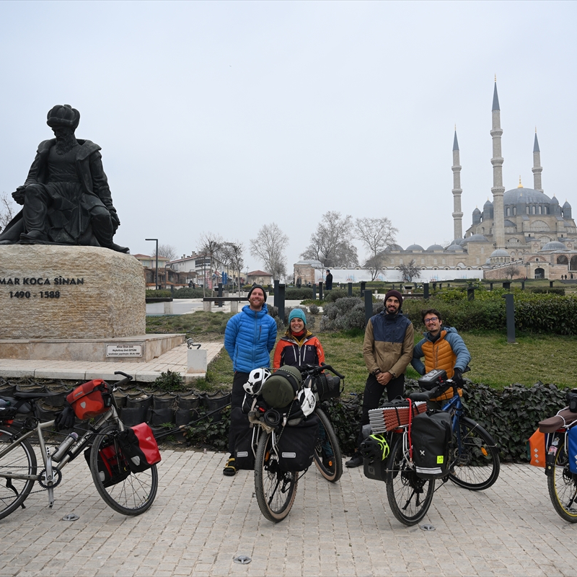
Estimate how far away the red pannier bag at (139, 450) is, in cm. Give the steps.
Edge pixels: (128, 428), (146, 469)
Real size ≈ 30.4 cm
Size in pixels = √((146 − 128)² + (469 − 428)²) = 45 px
Focal length ≈ 550 px
Depth = focal length × real size / size in pixels = 550 × 30.4 / 45 = 371.6 cm
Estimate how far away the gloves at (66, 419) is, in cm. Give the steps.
Edge pixels: (66, 405), (66, 429)
Real size ≈ 16.3 cm
Size in pixels = 429 − 405 = 24 px
Depth = focal length × real size / size in pixels = 550 × 16.3 / 24 = 373.5 cm
